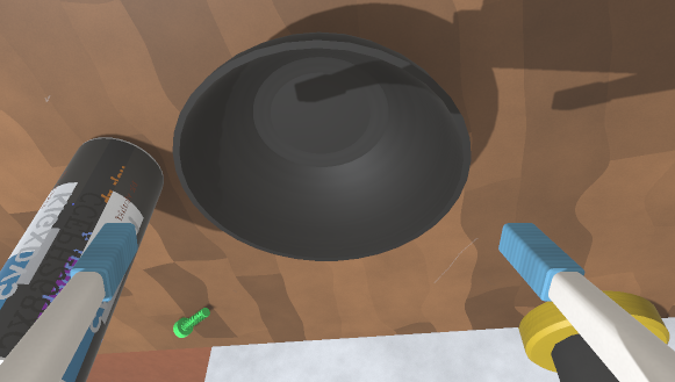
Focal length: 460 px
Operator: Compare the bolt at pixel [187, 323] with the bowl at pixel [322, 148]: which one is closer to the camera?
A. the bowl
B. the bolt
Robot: A.
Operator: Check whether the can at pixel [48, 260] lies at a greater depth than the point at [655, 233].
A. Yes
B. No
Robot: B.
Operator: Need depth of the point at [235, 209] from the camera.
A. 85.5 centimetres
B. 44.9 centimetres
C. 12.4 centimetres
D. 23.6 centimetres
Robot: D.
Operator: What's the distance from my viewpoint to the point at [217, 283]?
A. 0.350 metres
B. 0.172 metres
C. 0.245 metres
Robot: A.
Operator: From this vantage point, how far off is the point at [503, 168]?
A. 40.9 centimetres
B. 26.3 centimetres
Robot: B.
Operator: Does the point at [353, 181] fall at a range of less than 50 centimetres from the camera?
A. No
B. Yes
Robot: B.
